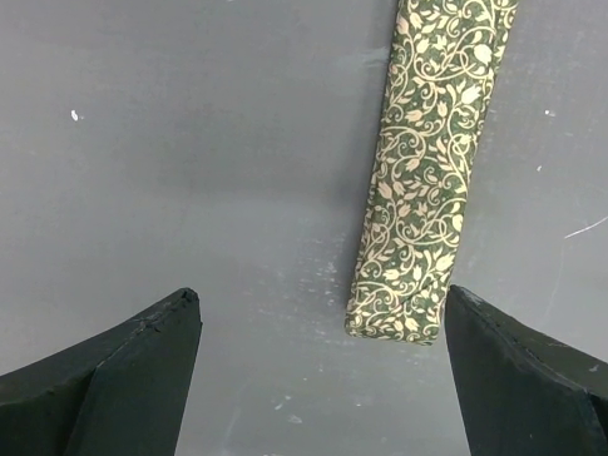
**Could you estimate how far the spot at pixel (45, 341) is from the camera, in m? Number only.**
0.232

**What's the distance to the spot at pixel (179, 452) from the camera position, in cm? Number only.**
24.6

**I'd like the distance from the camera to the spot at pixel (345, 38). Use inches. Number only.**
7.1

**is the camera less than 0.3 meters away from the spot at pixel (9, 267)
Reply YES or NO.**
YES

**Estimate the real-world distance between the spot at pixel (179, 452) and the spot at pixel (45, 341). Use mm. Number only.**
86

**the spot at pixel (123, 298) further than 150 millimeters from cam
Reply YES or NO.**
YES

